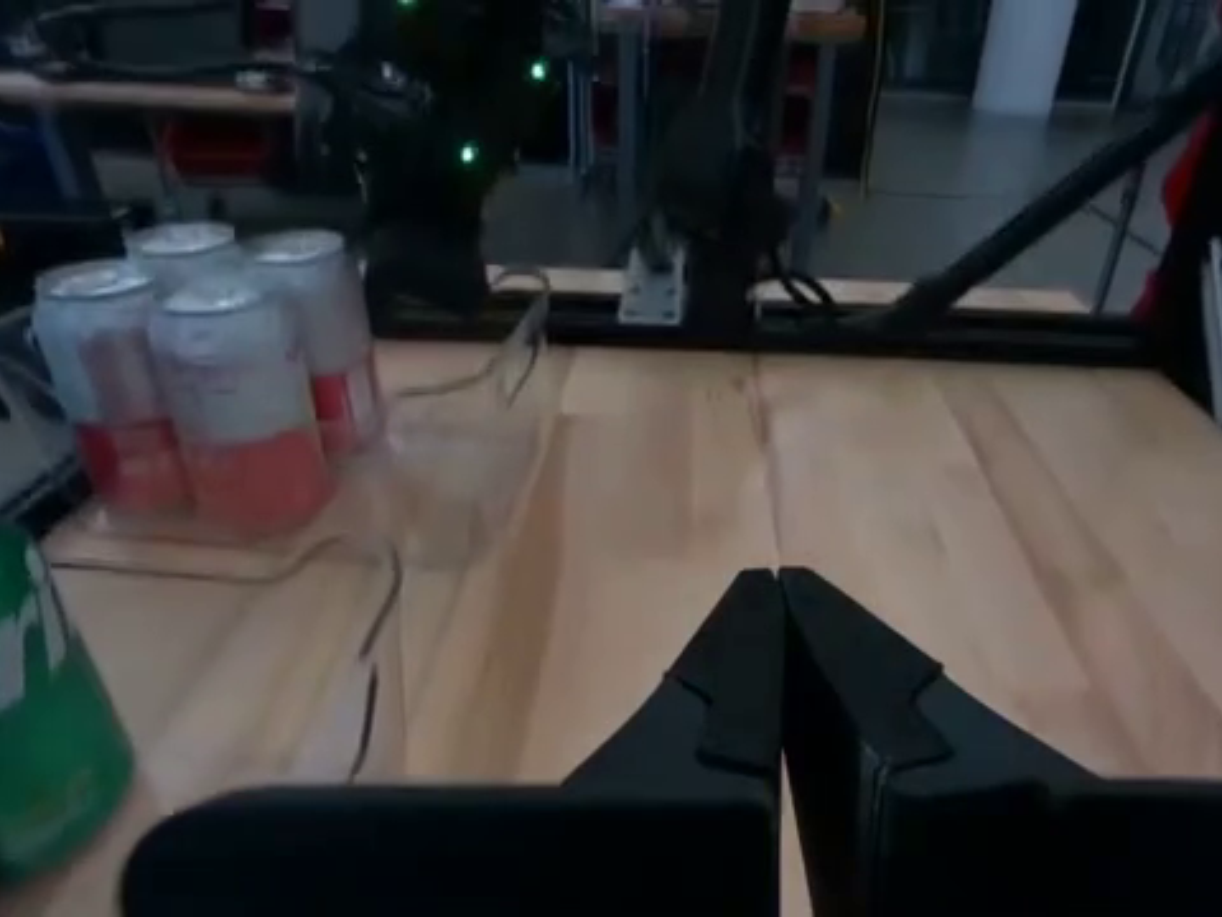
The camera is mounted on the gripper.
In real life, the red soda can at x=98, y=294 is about five inches long.
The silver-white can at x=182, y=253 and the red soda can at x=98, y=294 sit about two inches from each other.
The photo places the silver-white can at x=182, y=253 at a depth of seventeen inches.
